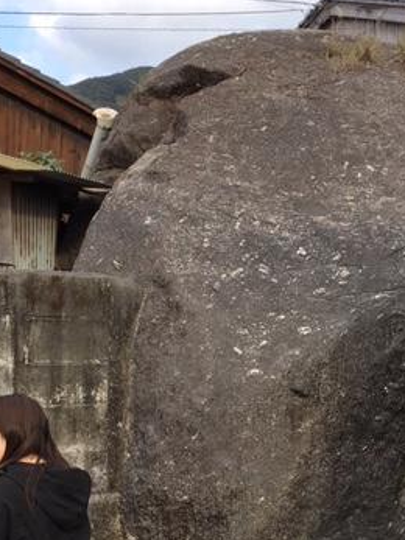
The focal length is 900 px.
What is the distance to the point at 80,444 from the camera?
5134 mm

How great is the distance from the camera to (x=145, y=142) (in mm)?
7328

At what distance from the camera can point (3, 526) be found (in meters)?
3.28

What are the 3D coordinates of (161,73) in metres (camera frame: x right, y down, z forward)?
(-0.32, -1.52, 7.22)

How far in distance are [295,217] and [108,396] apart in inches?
60.9

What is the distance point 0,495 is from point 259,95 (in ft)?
12.8

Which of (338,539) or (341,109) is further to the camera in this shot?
(341,109)

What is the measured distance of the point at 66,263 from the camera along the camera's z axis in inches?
504

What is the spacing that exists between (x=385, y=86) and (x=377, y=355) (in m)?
2.38

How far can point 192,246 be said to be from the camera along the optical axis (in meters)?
5.41

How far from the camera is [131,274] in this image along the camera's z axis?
547 cm

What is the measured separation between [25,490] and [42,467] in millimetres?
121

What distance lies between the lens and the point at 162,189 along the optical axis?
5809 mm

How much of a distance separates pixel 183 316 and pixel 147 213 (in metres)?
0.81

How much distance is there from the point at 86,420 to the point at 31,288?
82cm

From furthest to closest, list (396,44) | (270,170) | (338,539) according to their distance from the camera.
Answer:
(396,44)
(270,170)
(338,539)

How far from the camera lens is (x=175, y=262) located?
5370 millimetres

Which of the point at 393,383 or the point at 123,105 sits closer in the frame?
the point at 393,383

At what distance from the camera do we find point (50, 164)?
48.1 feet

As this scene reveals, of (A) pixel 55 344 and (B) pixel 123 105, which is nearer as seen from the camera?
(A) pixel 55 344

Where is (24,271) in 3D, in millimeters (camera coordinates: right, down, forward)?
(-997, 13, 5103)

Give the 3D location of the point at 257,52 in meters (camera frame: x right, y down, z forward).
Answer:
(0.42, -1.62, 6.89)

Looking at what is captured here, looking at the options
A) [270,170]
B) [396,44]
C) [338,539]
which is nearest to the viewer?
[338,539]
